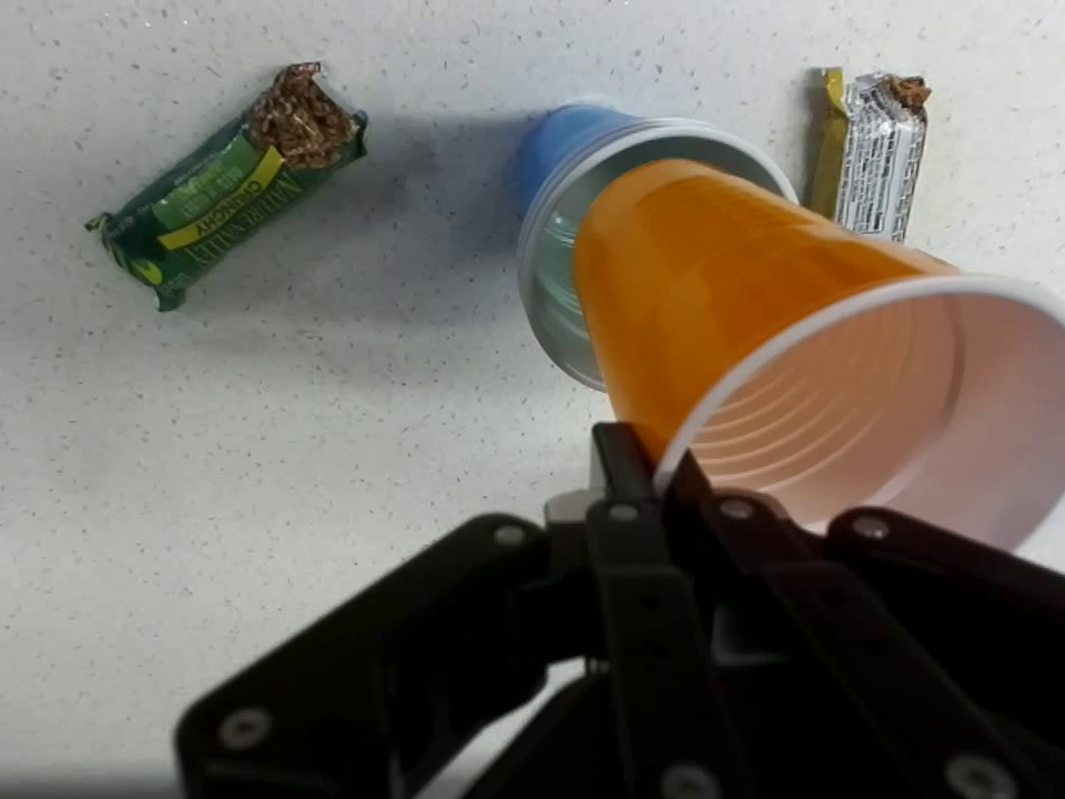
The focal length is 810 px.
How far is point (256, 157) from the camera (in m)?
0.334
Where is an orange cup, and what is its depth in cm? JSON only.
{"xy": [692, 266], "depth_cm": 17.2}
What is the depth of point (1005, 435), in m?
0.183
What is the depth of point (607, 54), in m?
0.349
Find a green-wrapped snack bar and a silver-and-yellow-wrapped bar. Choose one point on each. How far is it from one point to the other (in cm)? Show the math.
Green-wrapped snack bar: pixel (215, 216), depth ~ 34.4 cm
Silver-and-yellow-wrapped bar: pixel (870, 157), depth ~ 35.6 cm
Gap in the image plane ~ 28.4 cm
Depth gap = 35.6 - 34.4 = 1.2 cm
Total distance = sqrt(gap in the image plane**2 + depth gap**2) = sqrt(28.4**2 + 1.2**2) = 28.4 cm
